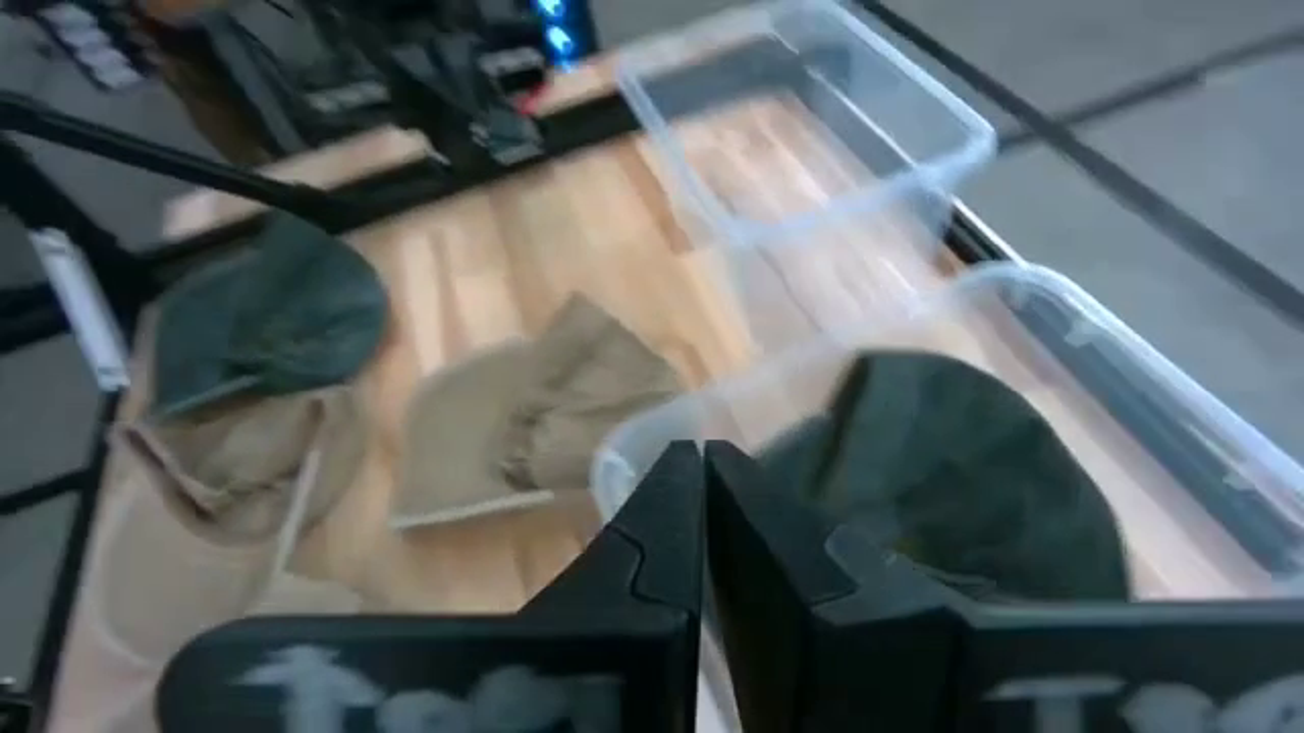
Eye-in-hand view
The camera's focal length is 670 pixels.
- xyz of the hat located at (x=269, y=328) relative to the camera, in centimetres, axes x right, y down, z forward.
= [-33.1, -3.1, 57.8]
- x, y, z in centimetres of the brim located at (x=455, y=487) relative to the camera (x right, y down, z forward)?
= [-14.1, 9.1, 48.7]
